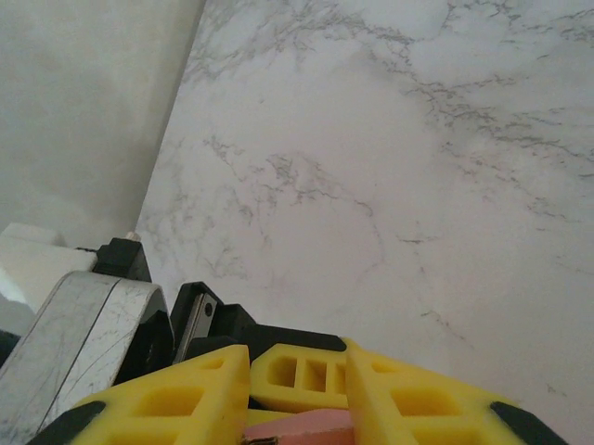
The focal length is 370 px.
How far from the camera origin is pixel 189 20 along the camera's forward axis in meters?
0.572

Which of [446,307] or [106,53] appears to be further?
[106,53]

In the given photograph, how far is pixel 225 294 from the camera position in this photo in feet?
1.085

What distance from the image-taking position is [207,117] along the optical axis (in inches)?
17.23

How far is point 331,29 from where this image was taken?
0.295 metres

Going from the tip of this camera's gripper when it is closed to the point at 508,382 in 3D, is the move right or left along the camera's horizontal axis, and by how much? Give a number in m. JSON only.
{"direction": "right", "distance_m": 0.090}

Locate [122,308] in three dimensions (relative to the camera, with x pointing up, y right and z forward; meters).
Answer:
(-0.019, -0.041, 0.085)

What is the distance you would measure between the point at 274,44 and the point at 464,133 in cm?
23.7

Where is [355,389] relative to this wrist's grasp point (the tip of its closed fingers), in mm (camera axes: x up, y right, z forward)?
(-1, 12, -12)

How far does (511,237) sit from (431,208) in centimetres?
4.4

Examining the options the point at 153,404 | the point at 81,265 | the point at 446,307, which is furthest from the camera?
the point at 446,307

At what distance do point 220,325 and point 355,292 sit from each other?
89 millimetres

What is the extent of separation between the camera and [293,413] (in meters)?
0.094

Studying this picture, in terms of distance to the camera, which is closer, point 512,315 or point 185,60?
point 512,315

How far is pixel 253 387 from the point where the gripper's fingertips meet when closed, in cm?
1.6

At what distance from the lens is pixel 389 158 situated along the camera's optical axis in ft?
0.743

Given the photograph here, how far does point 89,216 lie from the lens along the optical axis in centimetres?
55.5

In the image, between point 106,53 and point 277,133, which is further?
point 106,53

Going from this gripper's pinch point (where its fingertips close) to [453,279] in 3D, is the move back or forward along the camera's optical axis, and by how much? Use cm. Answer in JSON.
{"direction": "forward", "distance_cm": 8.9}

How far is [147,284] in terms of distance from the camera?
0.092m

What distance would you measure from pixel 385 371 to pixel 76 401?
0.063 meters

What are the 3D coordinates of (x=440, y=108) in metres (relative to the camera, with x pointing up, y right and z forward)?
(0.066, 0.082, 0.207)

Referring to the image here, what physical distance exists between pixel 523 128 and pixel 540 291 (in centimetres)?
7.6

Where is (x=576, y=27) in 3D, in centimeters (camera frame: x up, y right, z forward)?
(9.0, 12.6, 16.4)

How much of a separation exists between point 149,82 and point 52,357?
57.4 cm

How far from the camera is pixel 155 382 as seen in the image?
0.234 ft

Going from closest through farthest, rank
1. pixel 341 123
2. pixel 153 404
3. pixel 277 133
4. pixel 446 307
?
pixel 153 404, pixel 446 307, pixel 341 123, pixel 277 133
